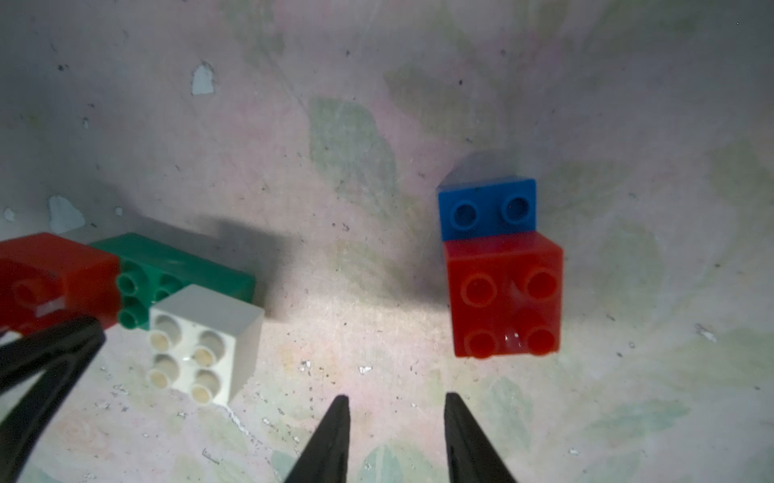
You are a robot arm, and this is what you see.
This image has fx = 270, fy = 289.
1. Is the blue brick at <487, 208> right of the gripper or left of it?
right
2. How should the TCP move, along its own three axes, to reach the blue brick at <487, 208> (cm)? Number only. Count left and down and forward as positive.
[-3, -6, 2]
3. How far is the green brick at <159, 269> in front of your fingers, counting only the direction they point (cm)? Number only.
3
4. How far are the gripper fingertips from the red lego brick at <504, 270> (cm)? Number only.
6
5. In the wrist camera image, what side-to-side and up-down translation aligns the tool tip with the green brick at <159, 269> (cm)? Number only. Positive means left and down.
[9, -3]
